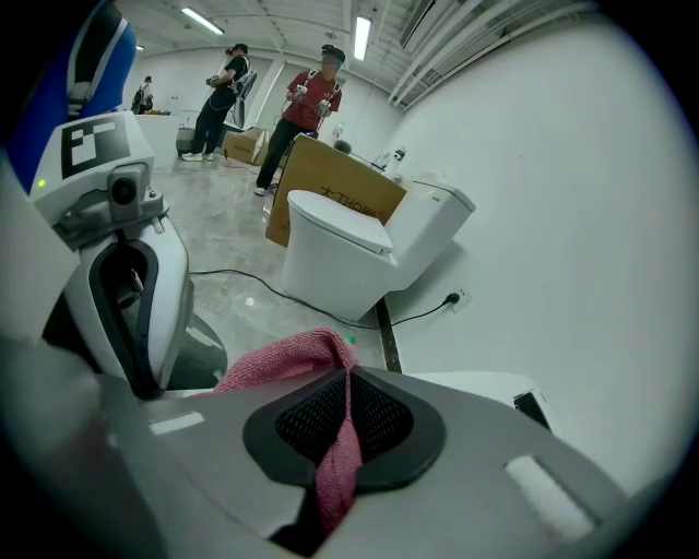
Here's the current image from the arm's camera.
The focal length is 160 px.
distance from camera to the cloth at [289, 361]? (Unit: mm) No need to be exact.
Around 100mm.
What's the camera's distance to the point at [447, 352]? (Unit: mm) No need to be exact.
It's about 491mm away.
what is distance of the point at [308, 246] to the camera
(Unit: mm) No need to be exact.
About 569mm from the camera.
